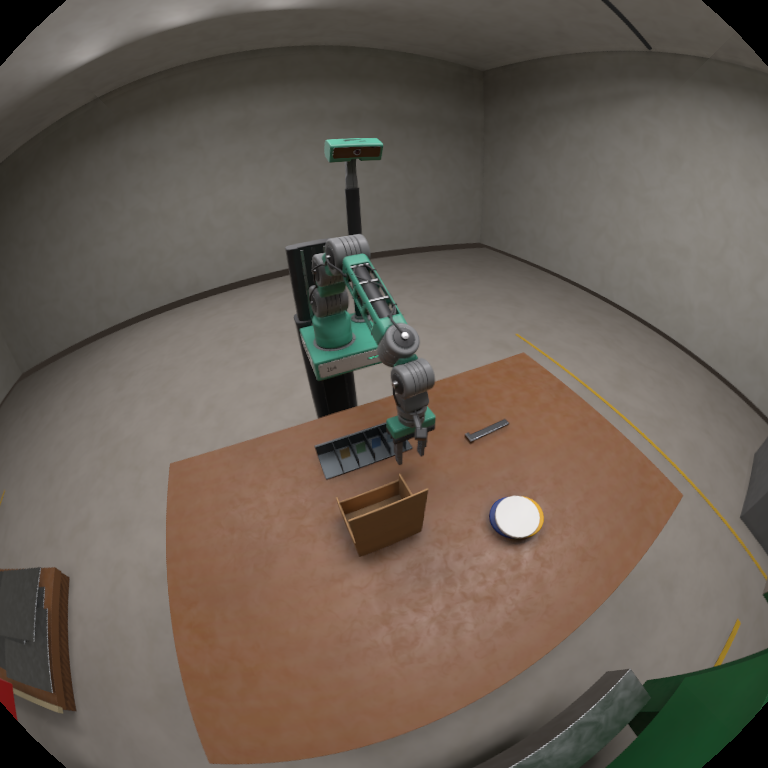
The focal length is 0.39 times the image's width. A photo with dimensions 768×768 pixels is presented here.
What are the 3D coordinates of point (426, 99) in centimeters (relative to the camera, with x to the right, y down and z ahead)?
(87.3, -584.3, 415.4)

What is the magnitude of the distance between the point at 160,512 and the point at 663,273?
253.35 inches

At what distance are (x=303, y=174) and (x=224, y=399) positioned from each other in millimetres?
4455

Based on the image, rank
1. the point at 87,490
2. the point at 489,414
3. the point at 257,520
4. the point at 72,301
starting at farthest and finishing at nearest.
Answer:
the point at 72,301, the point at 87,490, the point at 489,414, the point at 257,520

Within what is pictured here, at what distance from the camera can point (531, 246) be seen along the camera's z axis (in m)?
5.334

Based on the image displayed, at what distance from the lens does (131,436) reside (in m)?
2.015

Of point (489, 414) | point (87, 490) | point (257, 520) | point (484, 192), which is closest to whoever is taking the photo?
point (257, 520)

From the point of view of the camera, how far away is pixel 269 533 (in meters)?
0.689

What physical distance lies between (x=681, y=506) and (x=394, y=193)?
21.480ft

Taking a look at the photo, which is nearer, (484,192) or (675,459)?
(675,459)

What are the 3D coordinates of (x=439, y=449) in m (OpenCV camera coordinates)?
(0.171, 0.202, 0.902)

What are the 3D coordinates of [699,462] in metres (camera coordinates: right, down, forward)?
(2.703, 0.673, 1.479)

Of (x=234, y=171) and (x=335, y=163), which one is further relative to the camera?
(x=335, y=163)

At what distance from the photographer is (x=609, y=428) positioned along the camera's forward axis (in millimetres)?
905

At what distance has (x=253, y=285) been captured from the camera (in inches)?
187.48

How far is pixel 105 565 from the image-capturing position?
109.5cm

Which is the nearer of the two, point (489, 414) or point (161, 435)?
point (489, 414)

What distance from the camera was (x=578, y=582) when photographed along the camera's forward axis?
0.521 metres

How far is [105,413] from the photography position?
2.250 metres

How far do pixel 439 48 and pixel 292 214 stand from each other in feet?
15.194

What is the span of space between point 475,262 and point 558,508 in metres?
5.447

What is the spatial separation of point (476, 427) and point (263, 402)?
1.895 metres

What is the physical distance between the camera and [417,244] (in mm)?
6205
